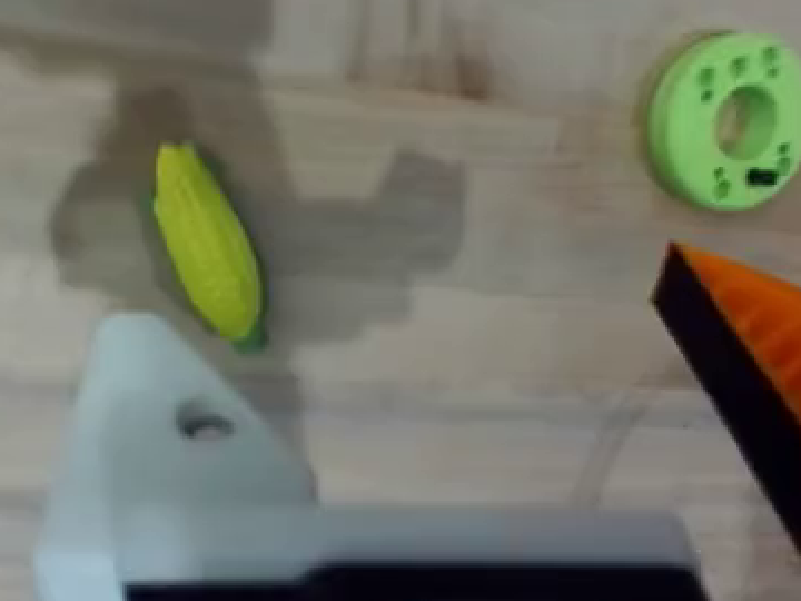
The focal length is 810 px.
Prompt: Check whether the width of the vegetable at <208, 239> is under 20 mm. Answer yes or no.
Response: no

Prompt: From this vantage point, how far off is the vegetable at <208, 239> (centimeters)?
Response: Around 33.3 cm.

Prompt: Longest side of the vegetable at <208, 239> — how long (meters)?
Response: 0.098 m, roughly.

